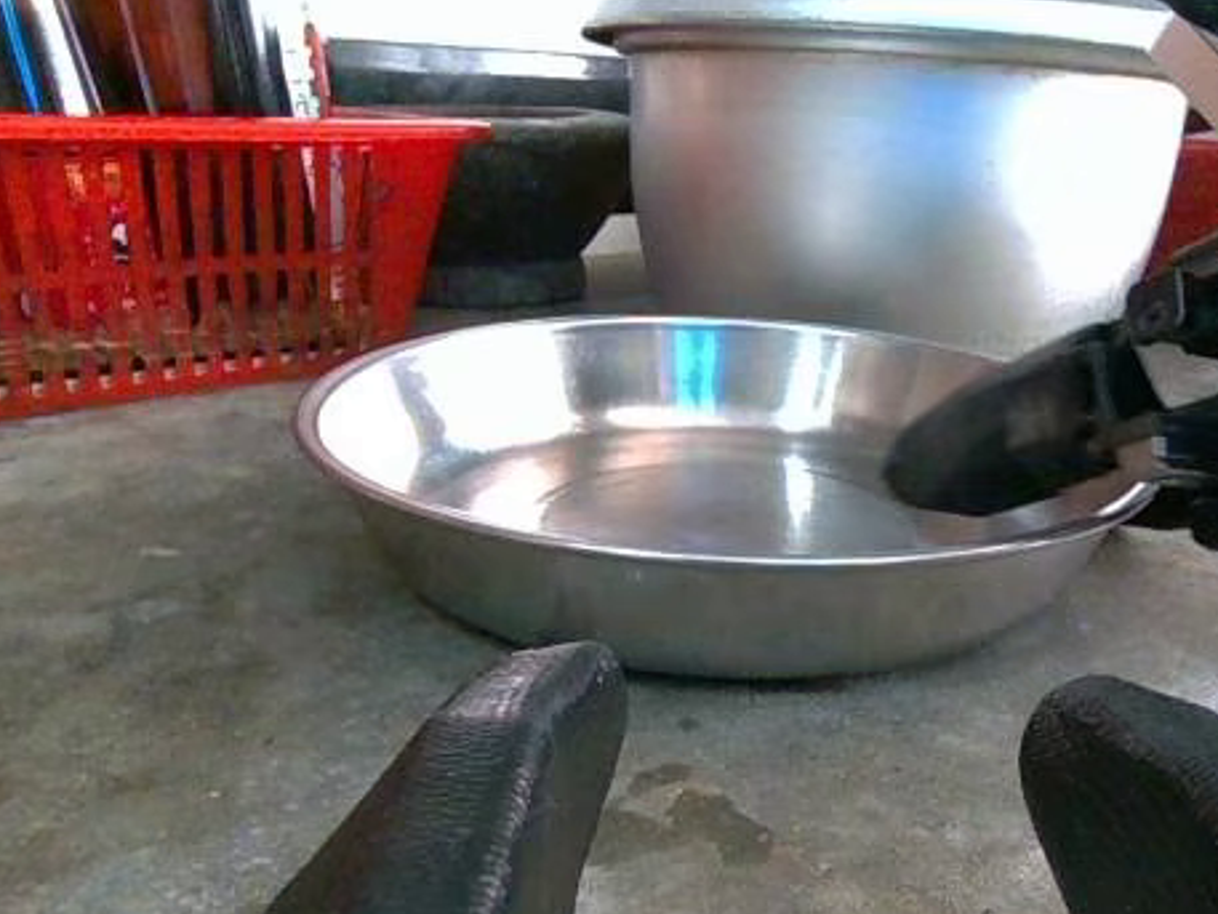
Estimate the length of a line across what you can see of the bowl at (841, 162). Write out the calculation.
Physical size ≈ 18.9 cm
Opposite edges: (633, 144), (1165, 190)
Size in the image = √((1165 − 633)² + (190 − 144)²) = 534 px
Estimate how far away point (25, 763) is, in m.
0.170
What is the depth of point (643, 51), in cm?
36.8
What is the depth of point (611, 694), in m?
0.108
